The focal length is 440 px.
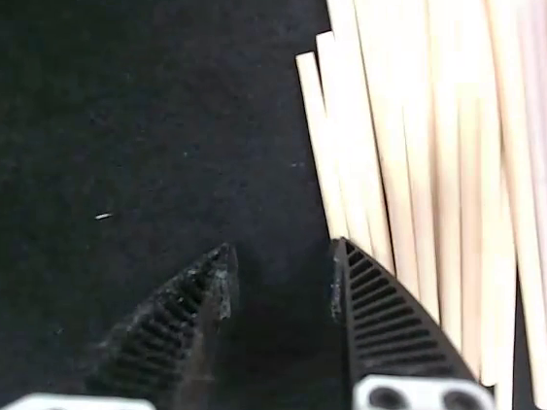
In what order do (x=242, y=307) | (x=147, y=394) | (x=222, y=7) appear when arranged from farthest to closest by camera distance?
(x=242, y=307)
(x=222, y=7)
(x=147, y=394)

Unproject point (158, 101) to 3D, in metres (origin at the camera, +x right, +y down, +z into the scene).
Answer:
(-0.028, -0.026, 0.109)

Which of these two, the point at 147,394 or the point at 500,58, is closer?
the point at 147,394

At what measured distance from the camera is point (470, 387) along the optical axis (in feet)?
0.26

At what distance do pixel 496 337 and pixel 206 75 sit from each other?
0.13 metres

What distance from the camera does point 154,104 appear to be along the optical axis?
109 millimetres

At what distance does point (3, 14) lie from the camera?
0.320 ft

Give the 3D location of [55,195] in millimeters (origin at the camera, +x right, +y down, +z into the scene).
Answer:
(-57, -2, 115)

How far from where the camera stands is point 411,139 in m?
0.12

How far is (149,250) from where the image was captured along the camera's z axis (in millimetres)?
124

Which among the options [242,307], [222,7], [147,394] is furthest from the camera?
[242,307]

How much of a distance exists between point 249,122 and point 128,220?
0.138 feet

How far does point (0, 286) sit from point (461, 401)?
118 mm

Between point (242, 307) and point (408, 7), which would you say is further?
point (242, 307)

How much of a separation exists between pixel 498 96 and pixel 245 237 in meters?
0.08

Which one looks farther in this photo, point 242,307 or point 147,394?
point 242,307

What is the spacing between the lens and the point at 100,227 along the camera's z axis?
12.0 cm

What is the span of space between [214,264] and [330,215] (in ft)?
0.12

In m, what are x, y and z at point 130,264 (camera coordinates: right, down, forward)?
(-0.040, 0.017, 0.125)

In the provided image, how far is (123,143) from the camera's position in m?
0.11

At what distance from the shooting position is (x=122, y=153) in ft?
0.37

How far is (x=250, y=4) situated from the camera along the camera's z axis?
0.339ft

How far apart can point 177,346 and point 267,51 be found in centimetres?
7.1
